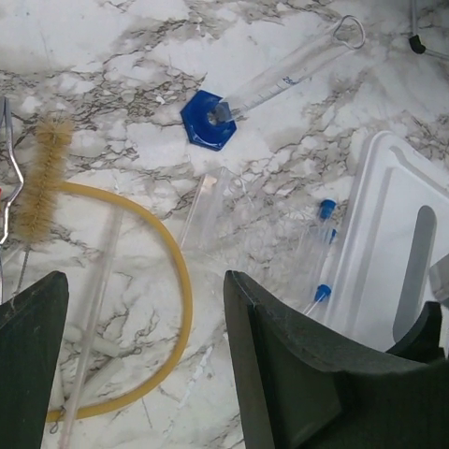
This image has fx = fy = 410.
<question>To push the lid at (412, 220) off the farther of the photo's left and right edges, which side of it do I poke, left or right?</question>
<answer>Right</answer>
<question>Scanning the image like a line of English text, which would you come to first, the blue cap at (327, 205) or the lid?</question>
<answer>The blue cap</answer>
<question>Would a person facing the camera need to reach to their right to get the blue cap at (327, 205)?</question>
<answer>No</answer>
